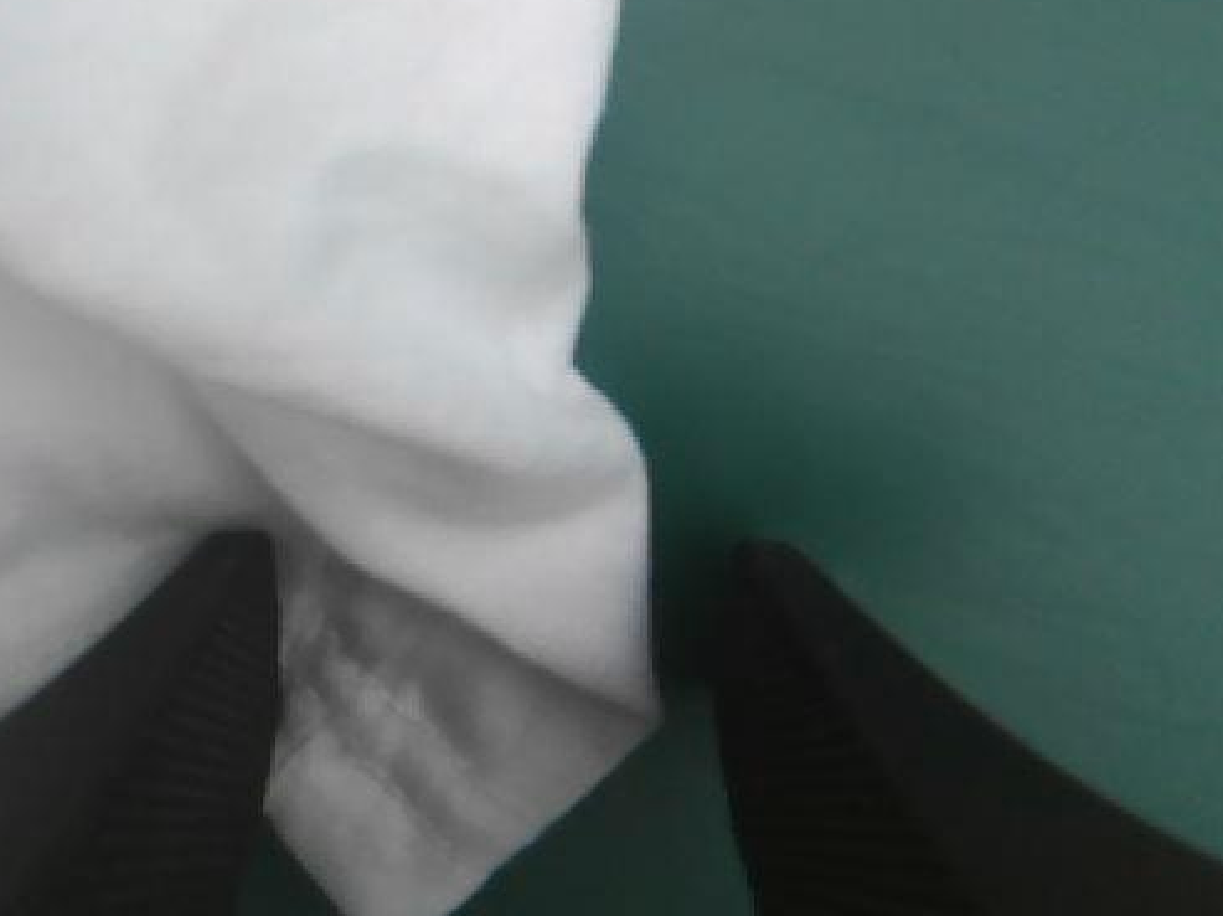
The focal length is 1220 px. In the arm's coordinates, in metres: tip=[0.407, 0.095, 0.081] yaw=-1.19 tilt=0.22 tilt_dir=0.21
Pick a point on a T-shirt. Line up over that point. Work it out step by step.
T-shirt: pixel (440, 760)
Where the gripper would land: (497, 624)
Error right in the image ≈ -0.006 m
Error up in the image ≈ -0.014 m
Image right, in the arm's axes = (cos(yaw), sin(yaw)) = (cos(-1.19), sin(-1.19)) = (0.372, -0.928)
Image up, in the arm's axes = (-sin(yaw), cos(yaw)) = (0.928, 0.372)
Move = error right × image right + error up × image up = -0.006 × (0.372, -0.928) + (-0.014) × (0.928, 0.372) = (-0.015, 0.000) m
Goal = tip + move = (0.407, 0.095) + (-0.015, 0.000) = (0.392, 0.095) m
Length of the move = √((-0.015)² + 0.000²) = 0.015 m
Lined up to begin with (within 0.02 m)? 0.015 < 0.02, so yes
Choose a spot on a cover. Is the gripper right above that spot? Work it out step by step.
Cover: pixel (289, 88)
Where the gripper would land: (497, 624)
Error right in the image ≈ -0.020 m
Error up in the image ≈ 0.052 m
Image right, in the arm's axes = (cos(yaw), sin(yaw)) = (cos(-1.19), sin(-1.19)) = (0.372, -0.928)
Image up, in the arm's axes = (-sin(yaw), cos(yaw)) = (0.928, 0.372)
Move = error right × image right + error up × image up = -0.020 × (0.372, -0.928) + 0.052 × (0.928, 0.372) = (0.041, 0.038) m
Goal = tip + move = (0.407, 0.095) + (0.041, 0.038) = (0.448, 0.133) m
Length of the move = √(0.041² + 0.038²) = 0.056 m
Lined up (within 0.02 m)? 0.056 ≥ 0.02, so no
